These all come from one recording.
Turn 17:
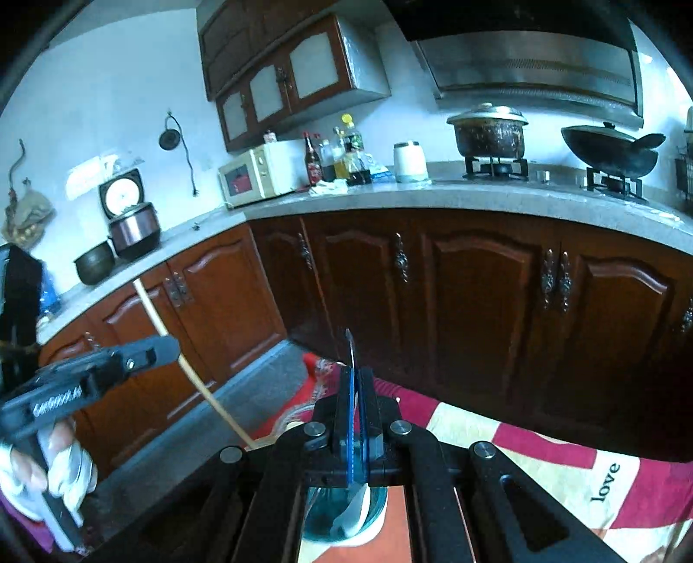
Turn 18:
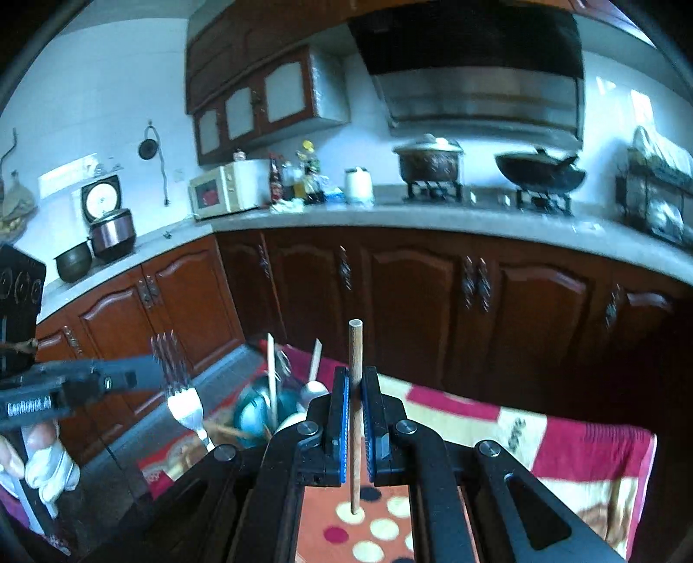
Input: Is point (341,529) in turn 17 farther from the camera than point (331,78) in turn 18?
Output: no
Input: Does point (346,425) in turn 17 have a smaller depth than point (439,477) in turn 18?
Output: no
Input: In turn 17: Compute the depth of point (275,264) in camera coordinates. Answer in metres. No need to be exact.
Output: 1.16 m
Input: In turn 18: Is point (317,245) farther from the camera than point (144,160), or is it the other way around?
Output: point (144,160)
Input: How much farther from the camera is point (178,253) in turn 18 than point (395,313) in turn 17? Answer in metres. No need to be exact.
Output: 0.20 m
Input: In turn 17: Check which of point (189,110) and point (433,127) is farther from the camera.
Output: point (189,110)
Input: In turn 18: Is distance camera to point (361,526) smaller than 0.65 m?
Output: yes
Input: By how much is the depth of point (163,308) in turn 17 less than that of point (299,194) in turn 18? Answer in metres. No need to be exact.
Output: 0.23 m
